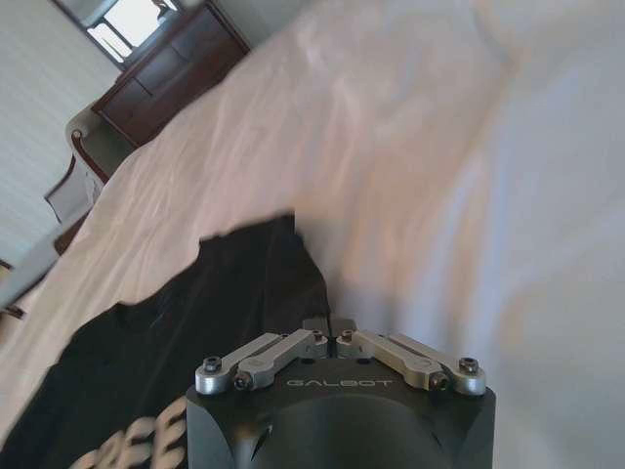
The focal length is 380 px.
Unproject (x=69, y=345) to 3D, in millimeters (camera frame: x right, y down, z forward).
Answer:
(-303, 138, 485)

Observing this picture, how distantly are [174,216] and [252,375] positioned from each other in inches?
22.77

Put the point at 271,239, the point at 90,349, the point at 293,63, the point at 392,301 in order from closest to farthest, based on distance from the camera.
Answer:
the point at 392,301
the point at 271,239
the point at 90,349
the point at 293,63

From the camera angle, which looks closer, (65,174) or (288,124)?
(288,124)

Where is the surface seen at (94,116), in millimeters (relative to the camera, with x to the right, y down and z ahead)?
(-1523, -866, 2717)

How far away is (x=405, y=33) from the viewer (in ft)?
1.756

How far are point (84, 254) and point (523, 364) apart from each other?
97.7cm

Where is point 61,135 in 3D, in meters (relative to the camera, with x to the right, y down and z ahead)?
(-2.084, -0.868, 3.215)

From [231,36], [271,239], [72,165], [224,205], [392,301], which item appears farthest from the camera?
[72,165]

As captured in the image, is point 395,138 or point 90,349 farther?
point 90,349

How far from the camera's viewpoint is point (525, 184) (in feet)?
0.807

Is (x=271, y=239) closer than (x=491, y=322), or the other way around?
(x=491, y=322)

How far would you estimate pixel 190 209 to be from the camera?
0.623 m

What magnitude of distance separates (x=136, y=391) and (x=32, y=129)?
3.656m

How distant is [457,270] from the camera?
0.797 ft

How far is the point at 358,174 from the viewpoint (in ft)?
1.294

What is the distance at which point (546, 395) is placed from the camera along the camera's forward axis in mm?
175

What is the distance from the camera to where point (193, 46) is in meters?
2.585

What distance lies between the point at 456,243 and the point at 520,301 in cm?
5.9

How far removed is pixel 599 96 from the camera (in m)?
0.248

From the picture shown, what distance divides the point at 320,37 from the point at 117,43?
109.54 inches

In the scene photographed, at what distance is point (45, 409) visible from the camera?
418 millimetres

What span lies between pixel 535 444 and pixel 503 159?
17.9 cm
